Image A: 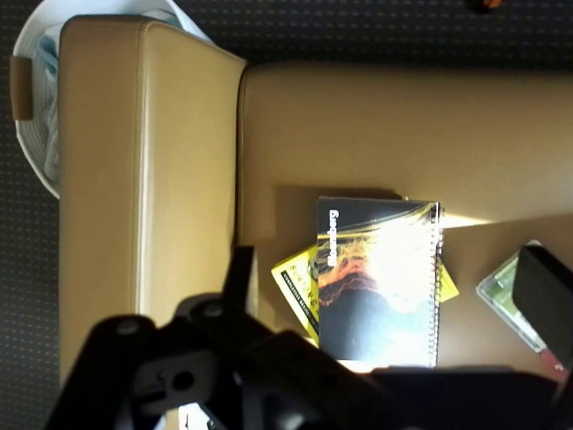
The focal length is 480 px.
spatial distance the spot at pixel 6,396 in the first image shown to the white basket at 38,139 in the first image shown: 79 centimeters
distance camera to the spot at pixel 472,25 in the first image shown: 98 centimeters
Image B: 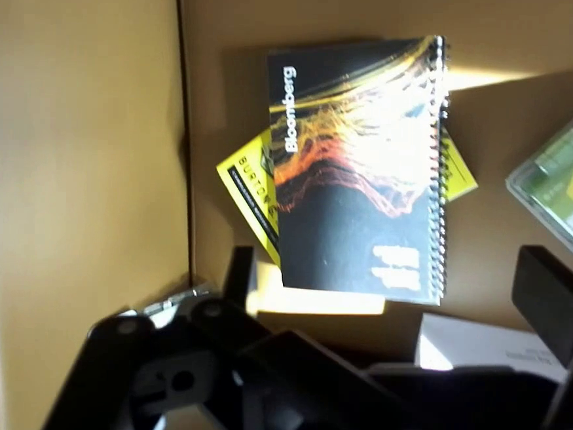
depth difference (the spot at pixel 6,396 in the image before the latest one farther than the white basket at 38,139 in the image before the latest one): 37 centimeters
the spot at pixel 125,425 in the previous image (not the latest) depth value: 8 centimeters
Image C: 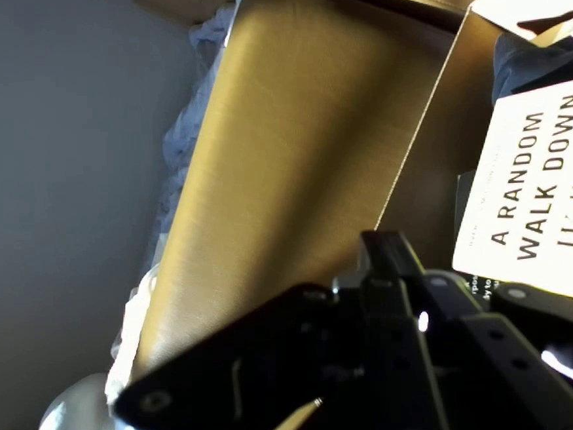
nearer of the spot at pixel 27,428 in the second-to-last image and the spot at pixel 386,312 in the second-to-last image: the spot at pixel 27,428 in the second-to-last image
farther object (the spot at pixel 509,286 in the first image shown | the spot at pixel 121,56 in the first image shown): the spot at pixel 509,286 in the first image shown
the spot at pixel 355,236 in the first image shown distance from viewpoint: 61 centimeters
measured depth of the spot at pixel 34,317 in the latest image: 203 centimeters
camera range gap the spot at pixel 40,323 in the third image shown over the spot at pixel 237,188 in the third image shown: 155 centimeters
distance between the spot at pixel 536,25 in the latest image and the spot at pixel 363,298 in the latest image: 41 centimeters
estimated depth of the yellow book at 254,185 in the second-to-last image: 47 centimeters
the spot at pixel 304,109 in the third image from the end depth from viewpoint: 67 centimeters
